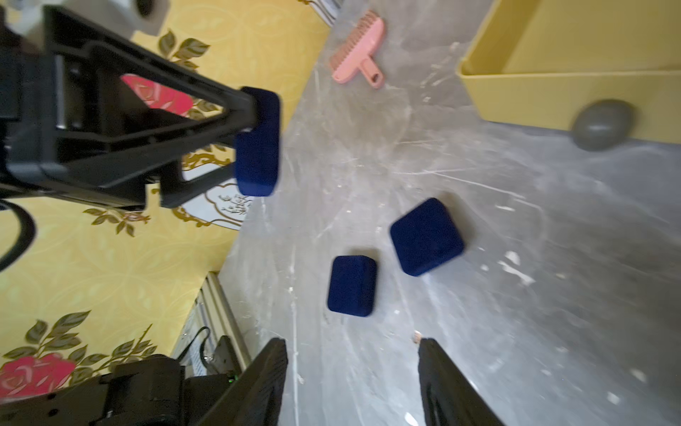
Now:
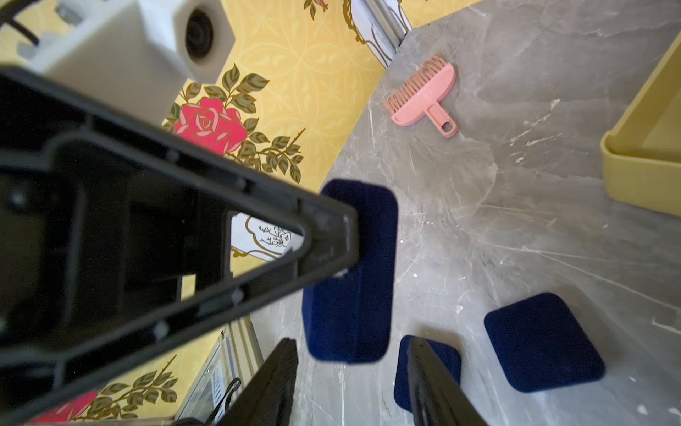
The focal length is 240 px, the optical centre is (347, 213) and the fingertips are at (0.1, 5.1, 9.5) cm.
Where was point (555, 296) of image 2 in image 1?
[435, 200]
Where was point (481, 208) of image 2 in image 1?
[398, 145]
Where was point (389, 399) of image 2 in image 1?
[327, 311]
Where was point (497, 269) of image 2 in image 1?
[406, 192]
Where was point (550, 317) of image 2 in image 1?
[429, 215]
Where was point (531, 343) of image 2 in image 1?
[416, 236]
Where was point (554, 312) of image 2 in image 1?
[433, 211]
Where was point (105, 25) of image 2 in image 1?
out of view
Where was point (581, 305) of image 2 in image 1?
[456, 205]
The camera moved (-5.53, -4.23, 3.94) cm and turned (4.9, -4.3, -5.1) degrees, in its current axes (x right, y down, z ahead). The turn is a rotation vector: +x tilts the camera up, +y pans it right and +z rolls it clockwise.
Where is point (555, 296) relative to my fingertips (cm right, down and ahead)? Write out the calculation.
Match in image 1: (435, 200)
Lens distortion: small
With the camera's turn undone = (435, 200) rotated by (-4.9, 4.3, 5.1) degrees = (456, 229)
Parallax in x = 456 - 555 = -99 px
Pixels from centre = 456 - 347 = 109 px
Depth = (focal length × move right - pixels from centre × move ahead) / parallax = (240 × (-5.53) - 109 × 3.94) / (-99) = (-1327.2 - 429.46) / (-99) = -1756.66 / (-99) = 17.7 cm
Right of the camera ≈ 15.4 cm
Down from the camera ≈ 5.8 cm
Offset = (right, down, depth) - fingertips = (15.4, 5.8, 17.7) - (0.1, 5.1, 9.5) = (15.3, 0.7, 8.2) cm
If I closed now, would that point be between the fingertips? no
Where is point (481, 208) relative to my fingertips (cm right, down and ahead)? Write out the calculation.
Match in image 1: (398, 145)
Lens distortion: small
With the camera's turn undone = (398, 145) rotated by (-4.9, 4.3, 5.1) degrees = (421, 171)
Parallax in x = 421 - 481 = -60 px
Pixels from centre = 421 - 347 = 74 px
Depth = (focal length × move right - pixels from centre × move ahead) / parallax = (240 × (-5.53) - 74 × 3.94) / (-60) = (-1327.2 - 291.56) / (-60) = -1618.76 / (-60) = 27.0 cm
Right of the camera = (x - centre x) × depth / focal length = (481 - 347) × 27.0 / 240 = 15.1 cm
Down from the camera = (y - centre y) × depth / focal length = (208 - 213) × 27.0 / 240 = -0.6 cm
Offset = (right, down, depth) - fingertips = (15.1, -0.6, 27.0) - (0.1, 5.1, 9.5) = (15.0, -5.7, 17.5) cm
If I closed now, would that point be between the fingertips? no
